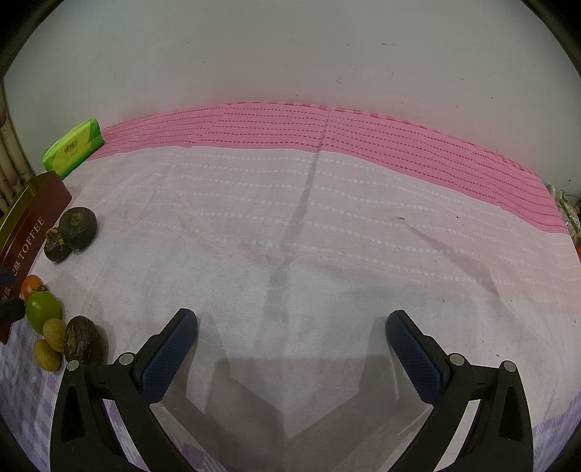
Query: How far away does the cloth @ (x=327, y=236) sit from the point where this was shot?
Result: Approx. 14.4 centimeters
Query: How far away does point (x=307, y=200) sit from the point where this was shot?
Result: Approx. 16.3 centimeters
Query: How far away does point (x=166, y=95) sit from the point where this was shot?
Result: Approx. 29.9 centimeters
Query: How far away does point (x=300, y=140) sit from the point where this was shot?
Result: Approx. 22.2 centimeters
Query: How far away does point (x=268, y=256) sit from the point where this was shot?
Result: Approx. 13.5 centimeters
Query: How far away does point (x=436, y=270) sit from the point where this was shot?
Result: Approx. 12.9 centimeters
